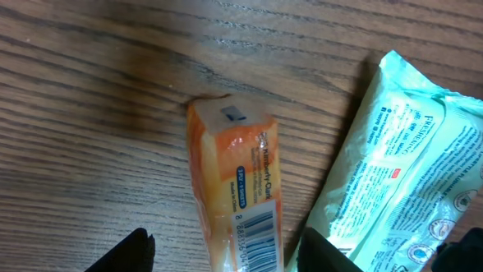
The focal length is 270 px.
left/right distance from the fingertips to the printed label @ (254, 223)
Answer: 1.1 centimeters to the right.
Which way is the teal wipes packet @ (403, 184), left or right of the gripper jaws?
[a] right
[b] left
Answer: [a]
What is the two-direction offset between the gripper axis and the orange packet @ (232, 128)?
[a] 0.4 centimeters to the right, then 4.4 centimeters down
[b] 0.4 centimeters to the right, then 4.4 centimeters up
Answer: [b]
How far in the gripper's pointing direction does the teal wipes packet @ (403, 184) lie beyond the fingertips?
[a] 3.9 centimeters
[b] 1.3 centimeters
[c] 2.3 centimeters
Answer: [a]
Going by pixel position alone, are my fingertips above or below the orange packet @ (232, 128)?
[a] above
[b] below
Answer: [b]
